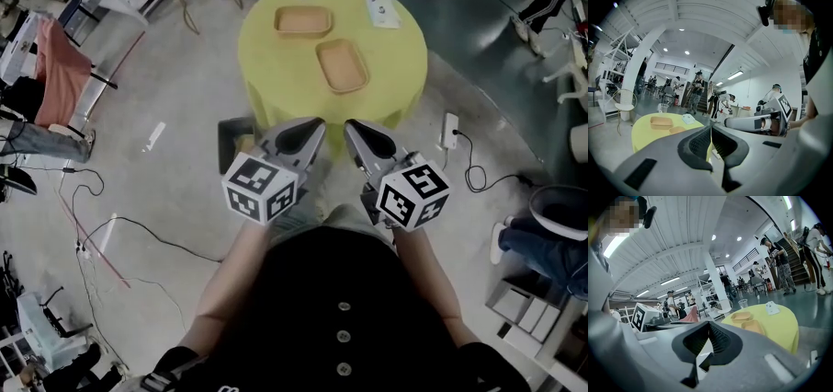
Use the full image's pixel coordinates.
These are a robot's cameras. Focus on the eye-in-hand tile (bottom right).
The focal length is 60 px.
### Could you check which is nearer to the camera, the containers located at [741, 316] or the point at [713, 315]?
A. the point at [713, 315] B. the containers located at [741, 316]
B

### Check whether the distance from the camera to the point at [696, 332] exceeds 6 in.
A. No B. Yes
A

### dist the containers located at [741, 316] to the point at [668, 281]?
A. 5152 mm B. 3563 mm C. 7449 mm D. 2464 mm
B

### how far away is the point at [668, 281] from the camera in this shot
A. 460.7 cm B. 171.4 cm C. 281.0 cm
C

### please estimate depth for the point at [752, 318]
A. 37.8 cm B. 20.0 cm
A

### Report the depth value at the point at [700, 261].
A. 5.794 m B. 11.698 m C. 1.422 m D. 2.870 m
D

